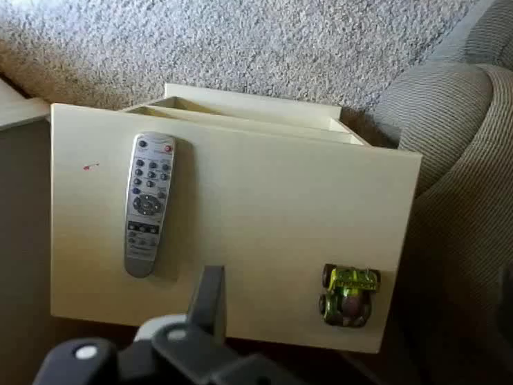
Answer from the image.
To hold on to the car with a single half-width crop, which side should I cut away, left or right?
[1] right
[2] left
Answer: [2] left
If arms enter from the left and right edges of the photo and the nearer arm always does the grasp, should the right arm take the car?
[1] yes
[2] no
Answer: [1] yes
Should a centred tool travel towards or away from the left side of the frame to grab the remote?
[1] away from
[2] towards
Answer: [2] towards
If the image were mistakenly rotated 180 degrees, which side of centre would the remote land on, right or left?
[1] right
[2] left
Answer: [1] right
